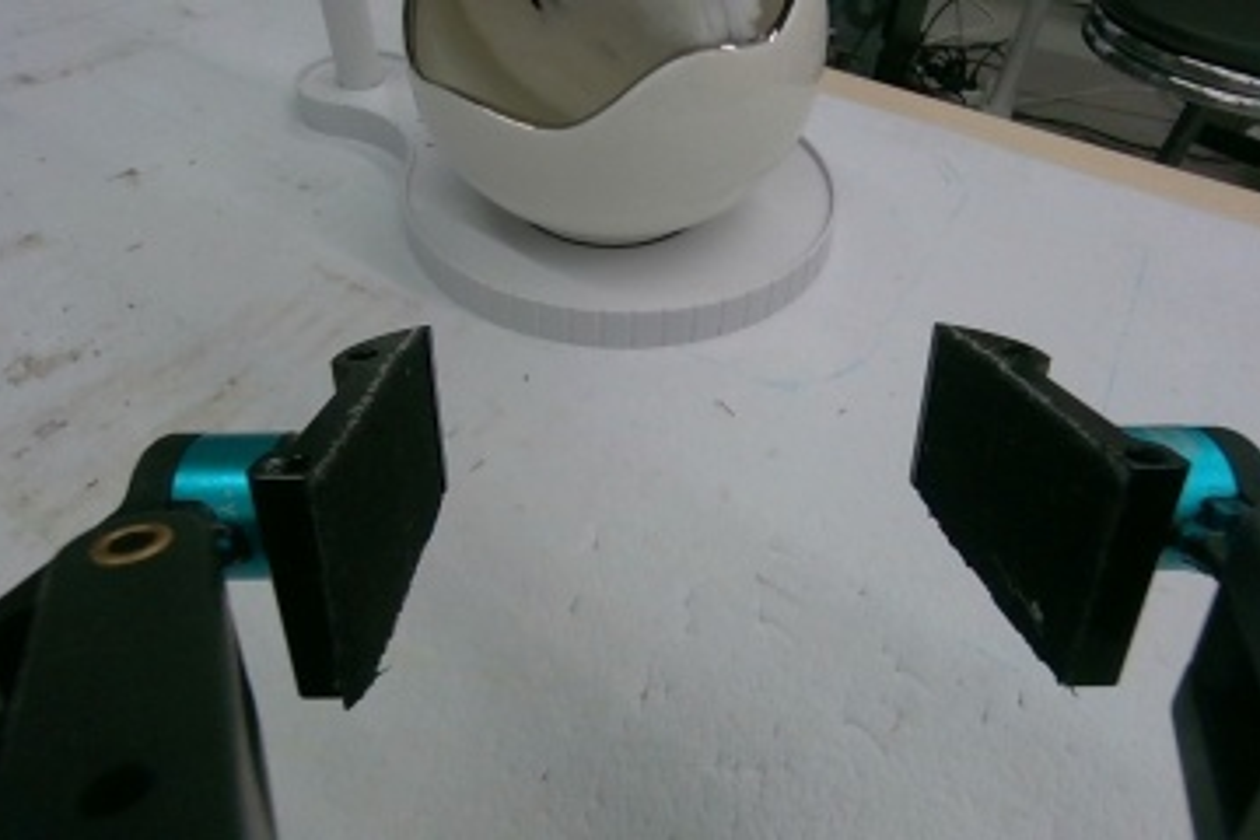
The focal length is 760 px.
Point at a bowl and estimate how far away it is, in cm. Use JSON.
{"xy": [614, 120], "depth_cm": 20.3}
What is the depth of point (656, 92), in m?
0.199
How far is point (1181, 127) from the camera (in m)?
0.923
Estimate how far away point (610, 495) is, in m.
0.211
